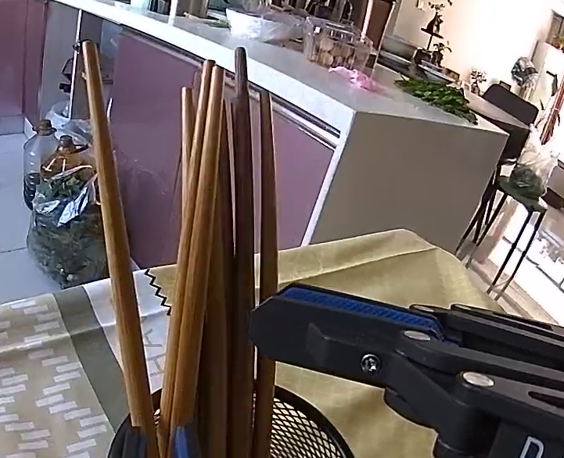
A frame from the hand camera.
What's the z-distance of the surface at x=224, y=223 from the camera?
16.4 cm
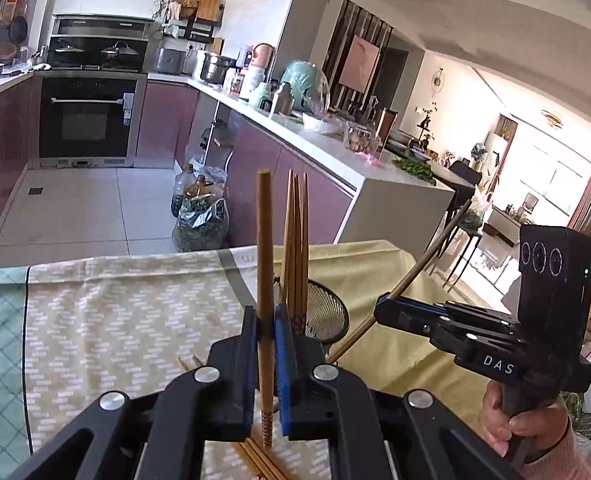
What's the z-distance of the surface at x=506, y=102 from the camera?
484.8 cm
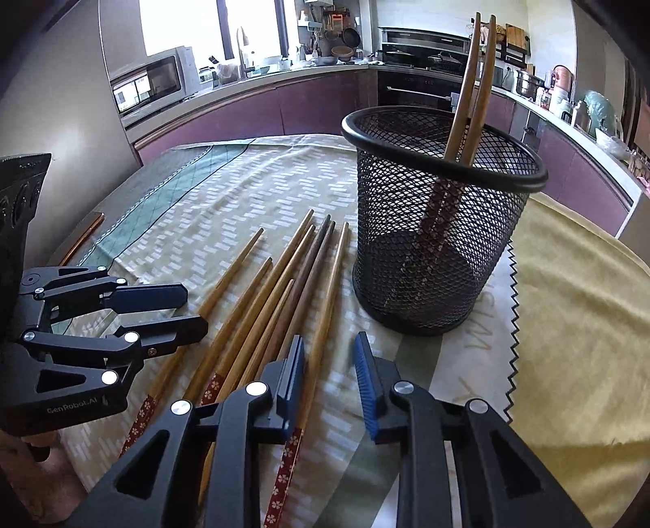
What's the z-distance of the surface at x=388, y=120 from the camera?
10.5 cm
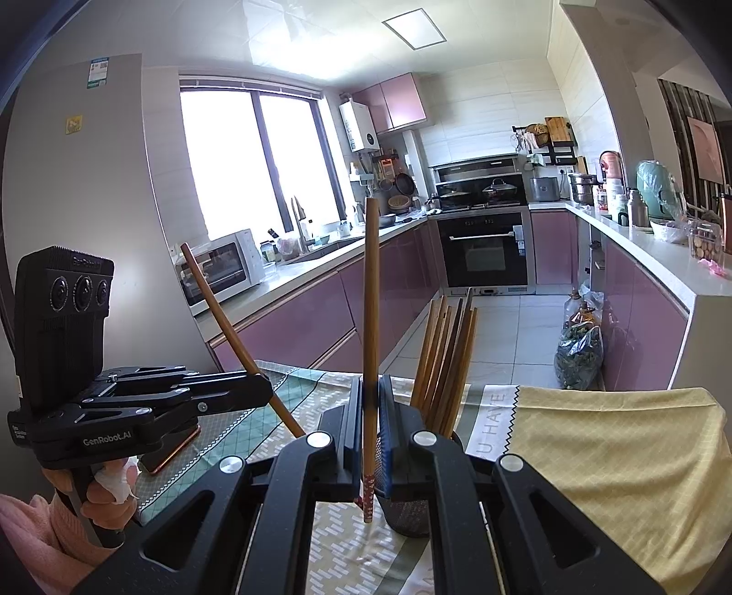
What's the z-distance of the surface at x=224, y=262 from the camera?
98.2 cm
